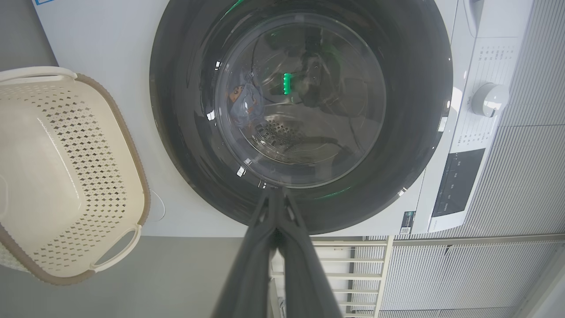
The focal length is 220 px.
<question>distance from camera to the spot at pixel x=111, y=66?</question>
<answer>376 mm.</answer>
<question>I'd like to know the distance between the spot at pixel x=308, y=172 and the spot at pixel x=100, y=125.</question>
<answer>413 mm.</answer>
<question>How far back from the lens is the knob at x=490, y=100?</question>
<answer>373 mm.</answer>
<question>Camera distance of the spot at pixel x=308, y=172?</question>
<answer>442 mm.</answer>
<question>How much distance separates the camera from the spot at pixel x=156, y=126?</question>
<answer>383 mm.</answer>
